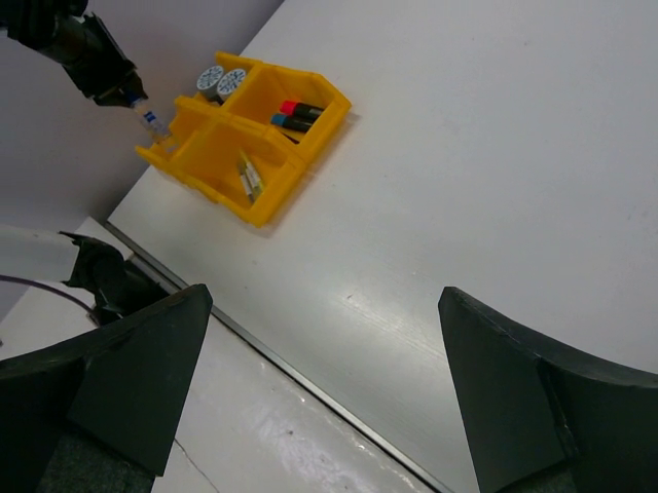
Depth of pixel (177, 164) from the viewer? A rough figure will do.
63 cm.
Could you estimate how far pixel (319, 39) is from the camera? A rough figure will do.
78 cm.
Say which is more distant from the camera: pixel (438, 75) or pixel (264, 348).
Pixel (438, 75).
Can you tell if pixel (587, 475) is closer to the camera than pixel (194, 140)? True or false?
True.
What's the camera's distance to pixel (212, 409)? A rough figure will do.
50 cm.
